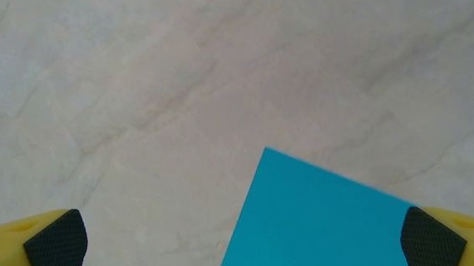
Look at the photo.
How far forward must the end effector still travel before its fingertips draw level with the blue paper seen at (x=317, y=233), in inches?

Around 3.3 inches

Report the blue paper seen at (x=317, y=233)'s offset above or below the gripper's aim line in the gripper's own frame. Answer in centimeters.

Down: 9.8 centimeters

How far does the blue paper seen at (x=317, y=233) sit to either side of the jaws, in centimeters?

Right: 4.9 centimeters

